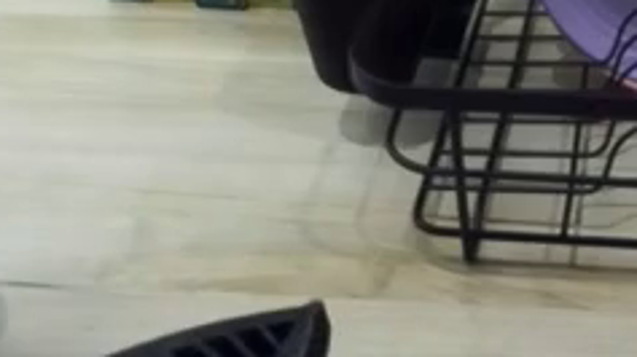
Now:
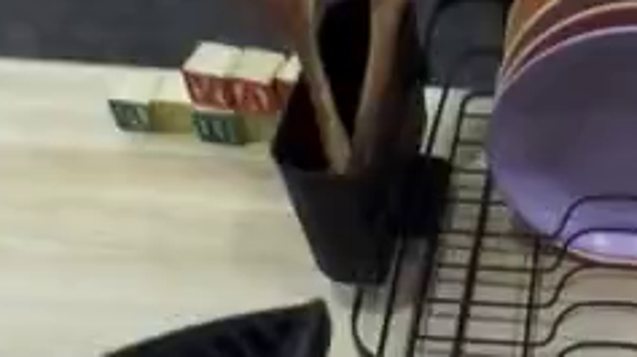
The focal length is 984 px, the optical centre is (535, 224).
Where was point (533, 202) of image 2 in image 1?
[581, 17]
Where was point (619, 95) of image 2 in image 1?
out of view
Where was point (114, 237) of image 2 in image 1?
[86, 85]
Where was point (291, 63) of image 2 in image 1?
out of view
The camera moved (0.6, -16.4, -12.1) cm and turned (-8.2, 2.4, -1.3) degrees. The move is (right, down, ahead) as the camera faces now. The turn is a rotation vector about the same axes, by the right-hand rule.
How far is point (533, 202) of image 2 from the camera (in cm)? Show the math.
In image 1: (581, 17)
Lens distortion: small
With the camera's turn undone = (581, 17) rotated by (8.2, -2.4, 1.3) degrees = (547, -135)
Shift in y = -135 - 202 = -337 px
Pixels from centre = -135 - 224 = -359 px
Depth = (focal length * move down - pixels from centre * move ahead) / shift = (984 * (-16.4) - (-359) * (-12.1)) / (-337) = (-16137.6 - 4343.9) / (-337) = -20481.5 / (-337) = 60.8 cm
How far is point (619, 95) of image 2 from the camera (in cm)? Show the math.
In image 1: out of view, so can't triangulate
Depth by eye: about 56.1 cm
